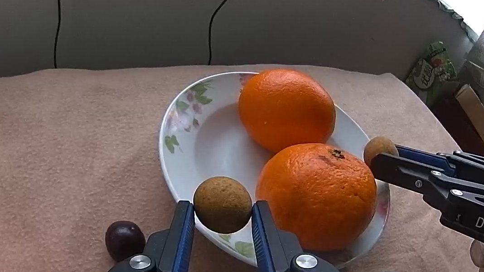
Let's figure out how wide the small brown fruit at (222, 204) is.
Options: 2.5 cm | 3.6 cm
2.5 cm

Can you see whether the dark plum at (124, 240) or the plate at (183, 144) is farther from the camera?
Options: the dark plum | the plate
the plate

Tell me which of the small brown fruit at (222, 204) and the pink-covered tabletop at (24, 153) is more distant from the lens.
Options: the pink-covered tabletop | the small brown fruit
the pink-covered tabletop

